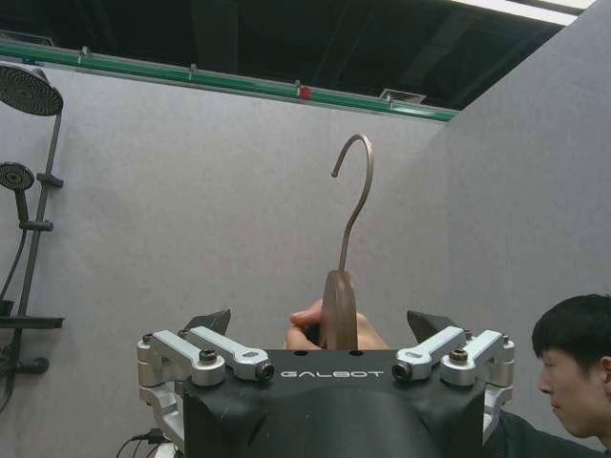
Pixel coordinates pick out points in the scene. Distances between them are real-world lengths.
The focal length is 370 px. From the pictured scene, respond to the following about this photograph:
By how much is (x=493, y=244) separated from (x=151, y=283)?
56.02 inches

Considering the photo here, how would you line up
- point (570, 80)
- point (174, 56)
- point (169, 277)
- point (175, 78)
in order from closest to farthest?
1. point (570, 80)
2. point (169, 277)
3. point (175, 78)
4. point (174, 56)

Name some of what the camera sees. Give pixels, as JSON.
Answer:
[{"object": "wooden hanger", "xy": [339, 310]}]

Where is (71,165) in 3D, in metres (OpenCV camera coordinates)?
(-0.962, -0.273, 1.555)

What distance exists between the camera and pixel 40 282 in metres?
1.449

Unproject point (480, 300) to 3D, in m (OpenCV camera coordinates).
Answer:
(0.776, 0.300, 1.593)

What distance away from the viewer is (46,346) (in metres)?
1.412

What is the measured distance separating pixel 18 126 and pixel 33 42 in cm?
274.2

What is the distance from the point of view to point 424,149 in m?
1.920

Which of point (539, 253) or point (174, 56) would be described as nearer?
point (539, 253)

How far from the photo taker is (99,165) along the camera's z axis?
1579mm

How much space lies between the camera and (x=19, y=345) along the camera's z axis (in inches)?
53.39

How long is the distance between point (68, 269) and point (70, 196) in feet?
1.000

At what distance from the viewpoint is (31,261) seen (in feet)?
4.614

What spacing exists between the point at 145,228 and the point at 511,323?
150.9cm

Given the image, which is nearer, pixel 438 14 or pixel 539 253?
pixel 539 253

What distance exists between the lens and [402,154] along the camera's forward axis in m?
1.887

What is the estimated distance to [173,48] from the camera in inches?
164.08
